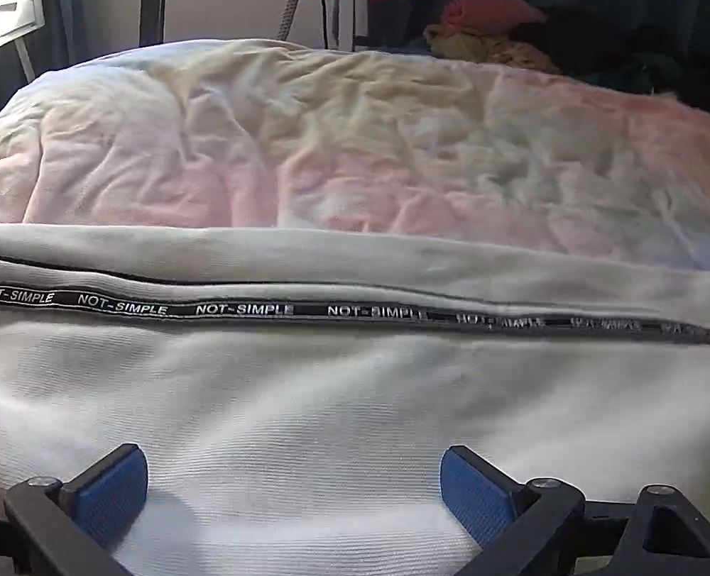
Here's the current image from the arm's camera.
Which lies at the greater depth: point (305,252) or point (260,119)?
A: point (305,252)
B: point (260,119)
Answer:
B
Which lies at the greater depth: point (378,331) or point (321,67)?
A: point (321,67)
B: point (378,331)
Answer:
A
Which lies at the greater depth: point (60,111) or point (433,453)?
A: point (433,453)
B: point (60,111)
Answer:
B
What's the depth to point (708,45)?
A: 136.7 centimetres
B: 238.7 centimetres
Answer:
A
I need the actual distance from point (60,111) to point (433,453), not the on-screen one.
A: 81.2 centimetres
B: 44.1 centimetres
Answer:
B
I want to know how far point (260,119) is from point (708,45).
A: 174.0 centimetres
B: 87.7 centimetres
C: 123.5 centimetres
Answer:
A
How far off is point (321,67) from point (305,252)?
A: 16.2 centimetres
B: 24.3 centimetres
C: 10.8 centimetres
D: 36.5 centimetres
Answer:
D
